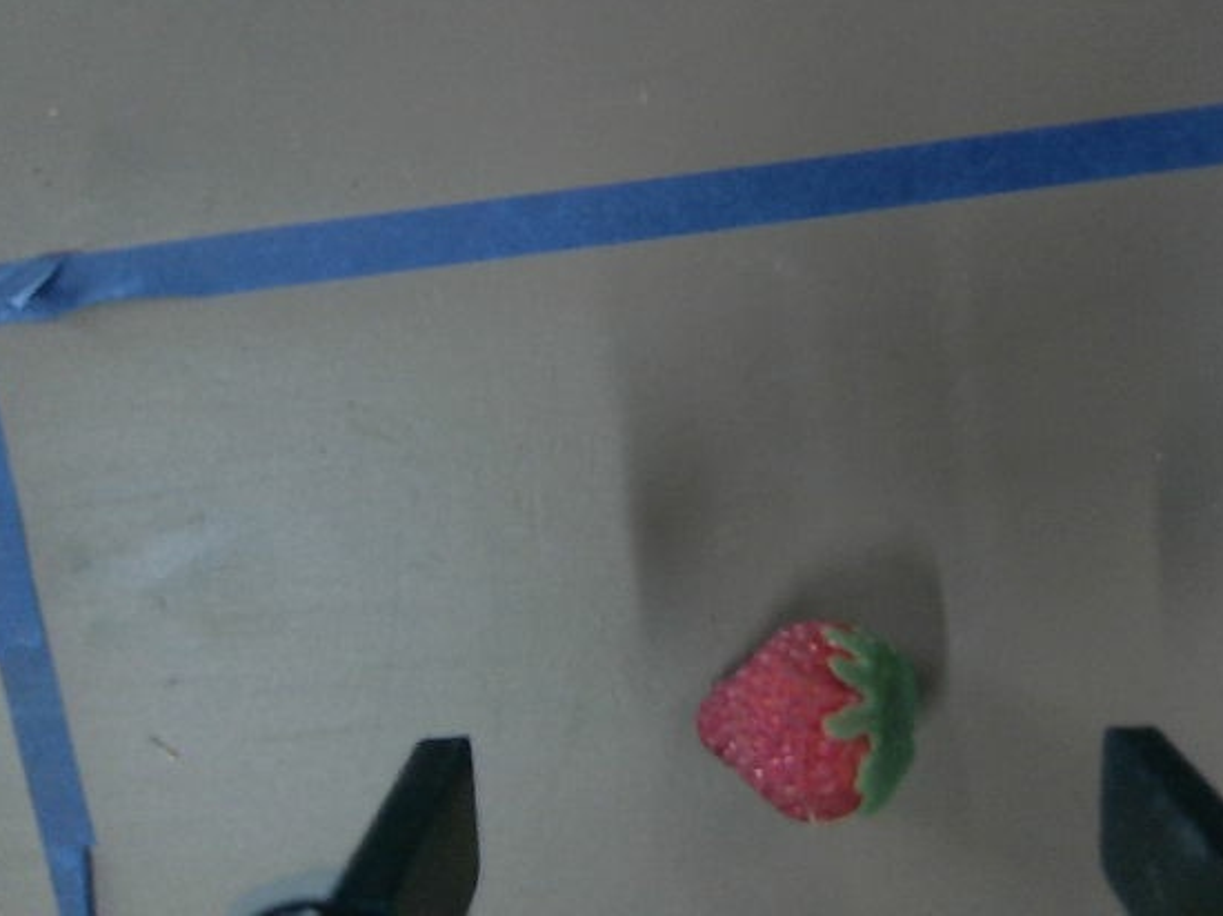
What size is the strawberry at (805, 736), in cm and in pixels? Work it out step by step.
Actual size ≈ 3.1 cm
Edge pixels: (758, 790), (887, 645)
Size in the image = sqrt((887 - 758)^2 + (790 - 645)^2) = 194 px
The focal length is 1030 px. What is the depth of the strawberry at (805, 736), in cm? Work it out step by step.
Depth = focal length * actual size / size in the image = 1030 * 3.1 / 194 = 16.5 cm
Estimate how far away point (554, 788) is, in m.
0.19
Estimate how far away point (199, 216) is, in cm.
17.4
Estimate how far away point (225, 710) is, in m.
0.19
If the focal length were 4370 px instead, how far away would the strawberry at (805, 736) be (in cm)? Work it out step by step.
Depth = focal length * actual size / size in the image = 4370 * 3.1 / 194 = 69.8 cm
